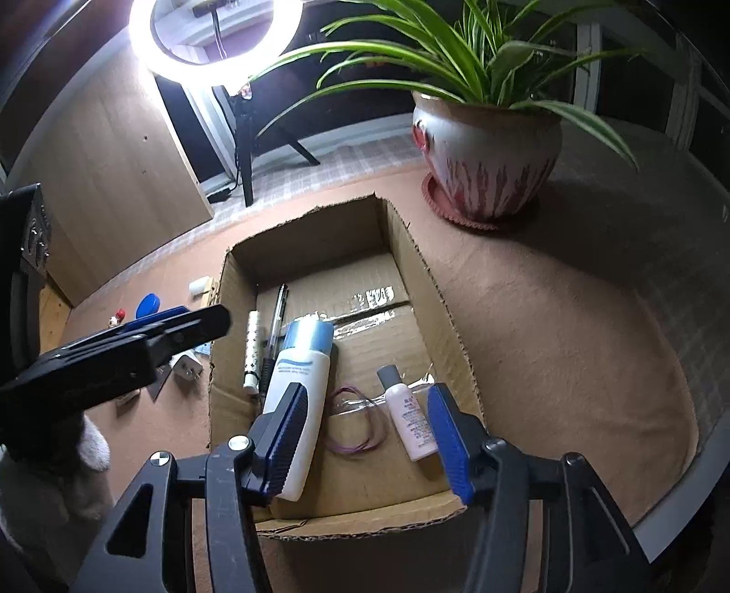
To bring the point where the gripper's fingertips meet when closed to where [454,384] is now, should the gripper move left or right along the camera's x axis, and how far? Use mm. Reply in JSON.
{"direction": "right", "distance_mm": 56}

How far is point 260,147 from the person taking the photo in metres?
0.46

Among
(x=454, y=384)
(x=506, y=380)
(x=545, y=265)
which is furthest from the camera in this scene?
(x=545, y=265)

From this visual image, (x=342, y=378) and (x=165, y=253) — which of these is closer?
(x=342, y=378)

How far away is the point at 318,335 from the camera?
0.22 m

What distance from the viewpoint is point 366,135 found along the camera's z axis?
1.575 ft

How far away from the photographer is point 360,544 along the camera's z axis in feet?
0.51

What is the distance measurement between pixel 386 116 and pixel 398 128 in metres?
0.04

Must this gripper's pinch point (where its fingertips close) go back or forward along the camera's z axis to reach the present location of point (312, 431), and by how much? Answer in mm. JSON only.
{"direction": "forward", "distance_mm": 56}

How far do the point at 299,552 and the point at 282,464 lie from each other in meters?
0.16

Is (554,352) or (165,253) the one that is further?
(165,253)

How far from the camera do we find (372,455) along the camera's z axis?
18.7cm

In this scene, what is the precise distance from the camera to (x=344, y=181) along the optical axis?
1.301 ft

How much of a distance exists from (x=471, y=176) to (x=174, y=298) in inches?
15.71

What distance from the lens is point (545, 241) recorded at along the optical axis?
264 millimetres

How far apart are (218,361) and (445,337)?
0.548 ft

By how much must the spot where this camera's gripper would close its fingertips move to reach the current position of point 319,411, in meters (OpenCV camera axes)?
(-0.036, 0.033, 0.065)

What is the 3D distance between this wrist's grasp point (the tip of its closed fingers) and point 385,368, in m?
0.07

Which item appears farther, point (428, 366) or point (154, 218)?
point (154, 218)

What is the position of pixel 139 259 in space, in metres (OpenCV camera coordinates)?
(-0.476, -0.117, 0.440)

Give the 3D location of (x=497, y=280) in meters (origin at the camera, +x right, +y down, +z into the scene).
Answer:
(0.126, -0.033, 0.250)

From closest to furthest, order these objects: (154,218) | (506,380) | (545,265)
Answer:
1. (506,380)
2. (545,265)
3. (154,218)

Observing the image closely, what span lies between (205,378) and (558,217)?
452 millimetres

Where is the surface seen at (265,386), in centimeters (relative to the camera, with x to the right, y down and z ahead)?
(-8.5, 5.9, 22.0)

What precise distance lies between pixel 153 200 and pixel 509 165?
546 millimetres

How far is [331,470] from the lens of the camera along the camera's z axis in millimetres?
186

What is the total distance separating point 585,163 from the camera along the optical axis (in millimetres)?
338
